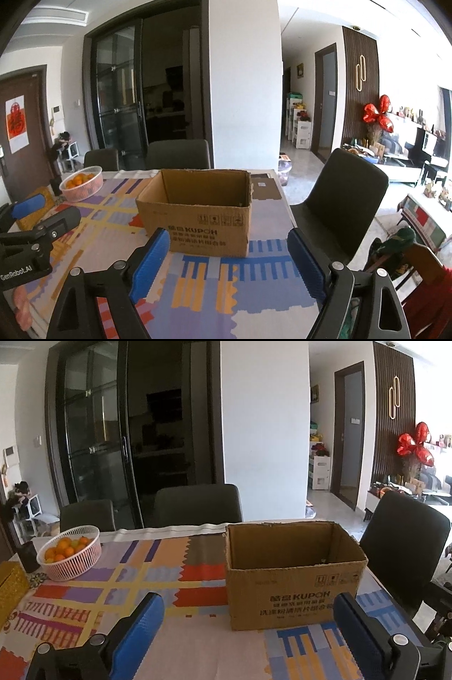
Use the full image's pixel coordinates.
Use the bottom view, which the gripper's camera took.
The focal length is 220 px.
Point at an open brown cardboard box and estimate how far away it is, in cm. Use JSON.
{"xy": [294, 590], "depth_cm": 33.3}
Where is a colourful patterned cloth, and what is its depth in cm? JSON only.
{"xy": [215, 669], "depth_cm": 30.9}
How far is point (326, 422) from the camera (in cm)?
330.6
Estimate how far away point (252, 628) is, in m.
0.378
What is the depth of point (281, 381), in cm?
118.5
